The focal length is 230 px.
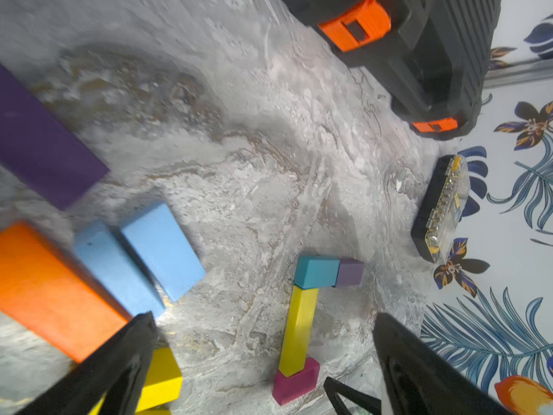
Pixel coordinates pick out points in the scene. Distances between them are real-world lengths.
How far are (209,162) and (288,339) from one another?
196mm

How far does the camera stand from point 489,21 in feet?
1.079

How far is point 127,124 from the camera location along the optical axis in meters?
0.134

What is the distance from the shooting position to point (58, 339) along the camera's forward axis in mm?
119

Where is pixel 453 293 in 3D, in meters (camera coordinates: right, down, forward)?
(0.446, 0.201, 0.622)

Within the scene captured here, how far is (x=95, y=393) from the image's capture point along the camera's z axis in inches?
2.53

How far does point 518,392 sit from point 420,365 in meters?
0.708

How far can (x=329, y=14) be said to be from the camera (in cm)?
17.8

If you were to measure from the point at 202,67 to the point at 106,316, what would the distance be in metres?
0.160

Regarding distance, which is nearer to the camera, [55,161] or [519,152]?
[55,161]

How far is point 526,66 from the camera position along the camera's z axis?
1.867 ft

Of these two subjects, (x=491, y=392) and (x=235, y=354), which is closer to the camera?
(x=235, y=354)

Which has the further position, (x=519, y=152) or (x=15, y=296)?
(x=519, y=152)

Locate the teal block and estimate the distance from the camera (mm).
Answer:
(316, 272), 258 mm

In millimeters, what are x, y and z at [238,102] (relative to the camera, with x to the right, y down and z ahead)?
(-31, -79, 181)

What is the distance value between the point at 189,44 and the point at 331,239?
0.238 metres

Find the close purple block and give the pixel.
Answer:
(20, 133)

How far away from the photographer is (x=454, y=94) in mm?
287

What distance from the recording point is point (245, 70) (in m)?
0.179
